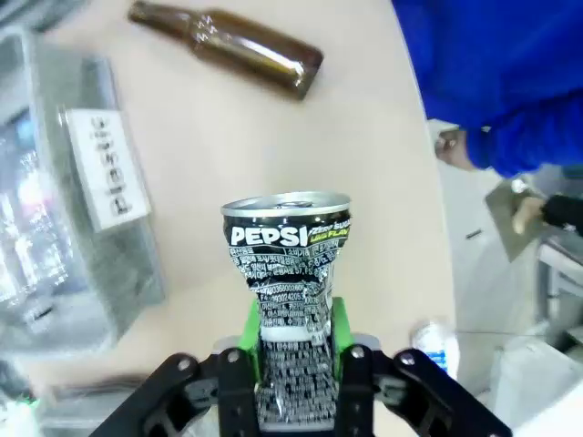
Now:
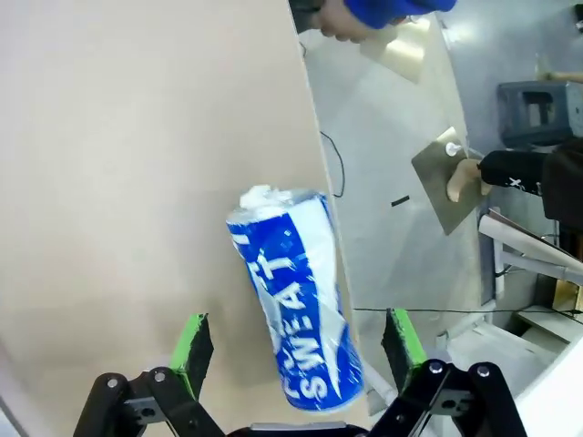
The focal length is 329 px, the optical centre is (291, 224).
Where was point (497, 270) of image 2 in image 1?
[552, 293]
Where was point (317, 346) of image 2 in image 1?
hidden
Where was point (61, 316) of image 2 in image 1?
hidden
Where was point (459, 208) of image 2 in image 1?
[522, 239]
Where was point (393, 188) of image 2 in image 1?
[469, 221]
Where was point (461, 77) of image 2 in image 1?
hidden
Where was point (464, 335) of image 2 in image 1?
[518, 350]
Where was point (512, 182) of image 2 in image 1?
[568, 226]
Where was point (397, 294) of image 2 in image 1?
[467, 313]
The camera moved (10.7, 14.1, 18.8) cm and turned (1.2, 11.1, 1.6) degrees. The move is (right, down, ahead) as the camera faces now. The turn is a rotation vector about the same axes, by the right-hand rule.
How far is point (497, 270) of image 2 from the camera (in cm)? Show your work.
In image 1: (552, 293)
Lens distortion: too large to triangulate
Estimated depth ~ 140.0 cm
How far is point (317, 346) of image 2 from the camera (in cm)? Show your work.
In image 1: hidden, so can't triangulate
Estimated depth ~ 16.4 cm
